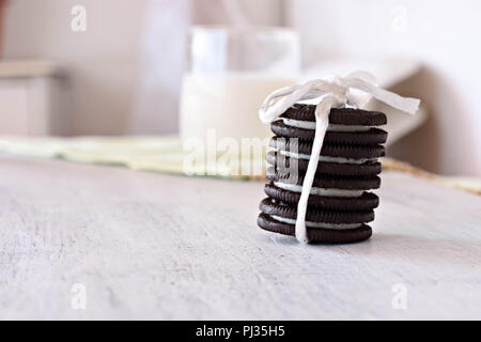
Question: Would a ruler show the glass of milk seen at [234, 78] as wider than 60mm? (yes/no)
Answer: Yes

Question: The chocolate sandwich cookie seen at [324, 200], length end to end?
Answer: 44mm

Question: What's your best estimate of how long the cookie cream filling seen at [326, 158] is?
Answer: 37mm

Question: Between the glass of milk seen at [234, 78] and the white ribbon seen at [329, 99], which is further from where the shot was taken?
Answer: The glass of milk

